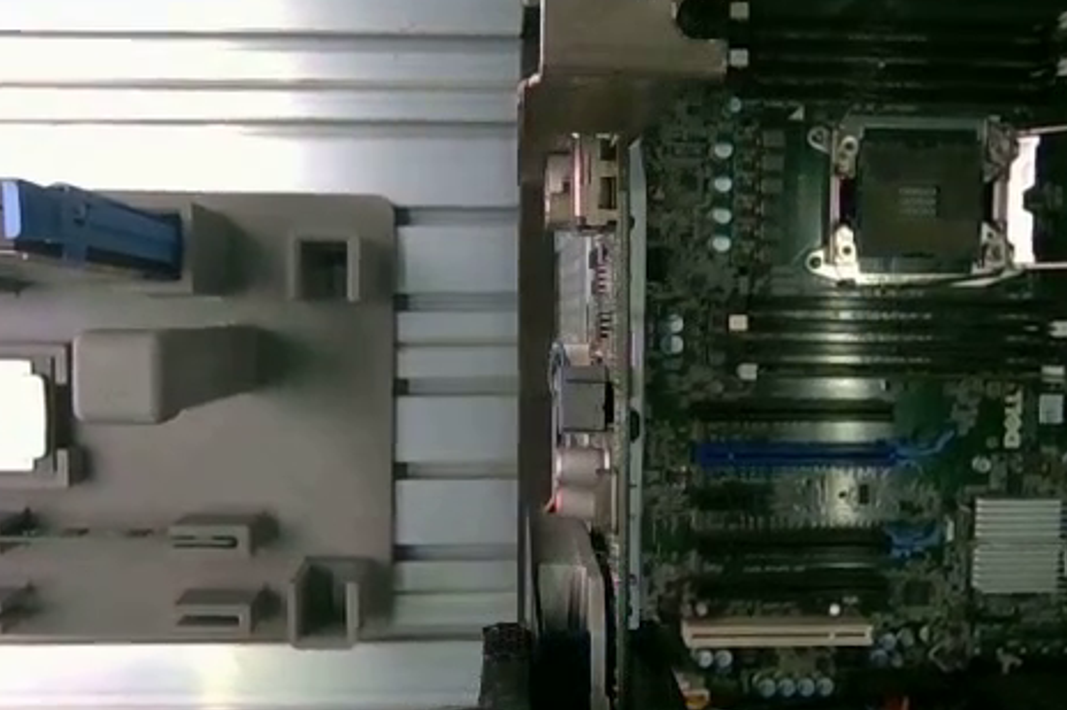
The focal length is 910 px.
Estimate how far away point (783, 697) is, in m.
0.419
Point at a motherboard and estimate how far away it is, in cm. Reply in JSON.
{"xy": [920, 244], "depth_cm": 40.9}
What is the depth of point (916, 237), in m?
0.409
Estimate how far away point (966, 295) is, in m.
0.412
